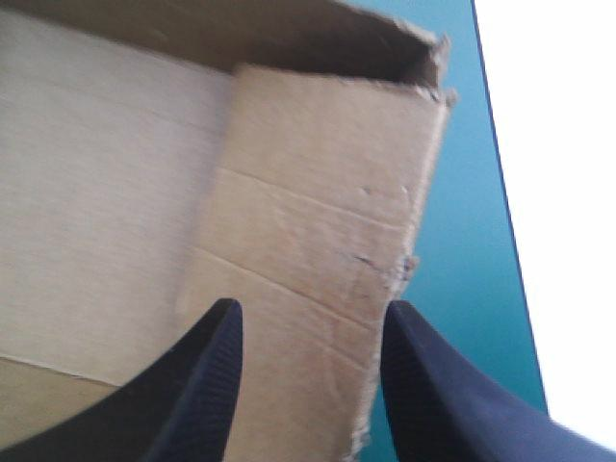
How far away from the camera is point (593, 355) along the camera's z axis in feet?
0.92

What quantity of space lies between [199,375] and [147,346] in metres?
0.20

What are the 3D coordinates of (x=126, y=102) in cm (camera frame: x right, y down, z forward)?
(-9.4, -5.5, 24.8)

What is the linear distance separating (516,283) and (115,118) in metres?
0.24

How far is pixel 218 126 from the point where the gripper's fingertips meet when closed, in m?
0.16

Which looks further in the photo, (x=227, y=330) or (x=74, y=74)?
(x=74, y=74)

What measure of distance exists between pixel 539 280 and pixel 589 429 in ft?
0.31

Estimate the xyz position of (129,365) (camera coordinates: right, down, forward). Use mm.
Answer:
(-95, 84, 257)

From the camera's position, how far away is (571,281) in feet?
0.91

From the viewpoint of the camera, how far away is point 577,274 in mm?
277

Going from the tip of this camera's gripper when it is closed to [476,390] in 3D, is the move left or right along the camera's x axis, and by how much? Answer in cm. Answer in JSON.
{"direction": "right", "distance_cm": 2.7}

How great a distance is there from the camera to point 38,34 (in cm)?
24.4

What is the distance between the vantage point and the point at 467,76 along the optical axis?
263 millimetres

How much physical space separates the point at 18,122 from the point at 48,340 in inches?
4.54

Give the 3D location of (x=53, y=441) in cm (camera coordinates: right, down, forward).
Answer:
(-3.3, 3.0, 6.2)

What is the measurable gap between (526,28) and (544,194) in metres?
0.09

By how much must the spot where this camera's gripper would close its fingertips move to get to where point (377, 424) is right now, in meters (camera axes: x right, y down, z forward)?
(0.037, 0.084, 0.135)

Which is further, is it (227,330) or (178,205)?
(178,205)

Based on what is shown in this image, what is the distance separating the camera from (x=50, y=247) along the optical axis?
0.845ft

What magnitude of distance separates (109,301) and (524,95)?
25.6 centimetres

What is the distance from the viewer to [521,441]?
0.212 feet

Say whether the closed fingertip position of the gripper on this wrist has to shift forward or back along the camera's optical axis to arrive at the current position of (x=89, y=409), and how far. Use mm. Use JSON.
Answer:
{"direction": "back", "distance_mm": 50}

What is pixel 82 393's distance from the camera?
10.05 inches

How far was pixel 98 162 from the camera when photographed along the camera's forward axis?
9.89 inches
